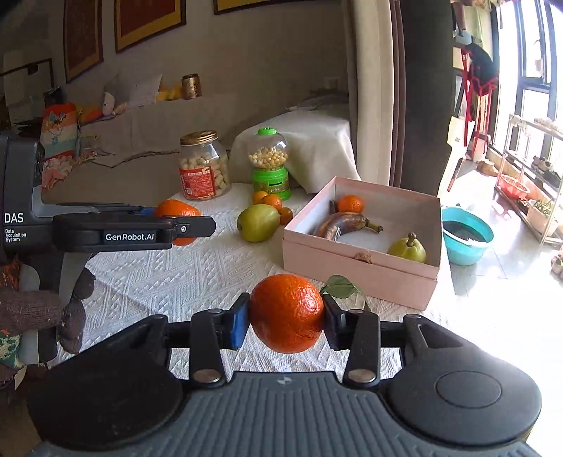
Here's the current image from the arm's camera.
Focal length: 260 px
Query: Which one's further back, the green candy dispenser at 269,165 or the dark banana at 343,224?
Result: the green candy dispenser
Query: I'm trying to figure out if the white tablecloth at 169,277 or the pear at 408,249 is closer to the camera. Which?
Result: the pear
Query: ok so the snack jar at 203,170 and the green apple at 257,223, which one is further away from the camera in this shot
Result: the snack jar
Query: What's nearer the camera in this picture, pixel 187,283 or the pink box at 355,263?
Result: the pink box at 355,263
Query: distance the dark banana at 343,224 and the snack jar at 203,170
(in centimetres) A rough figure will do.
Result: about 32 cm
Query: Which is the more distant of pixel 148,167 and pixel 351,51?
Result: pixel 148,167
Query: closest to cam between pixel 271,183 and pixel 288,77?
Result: pixel 271,183
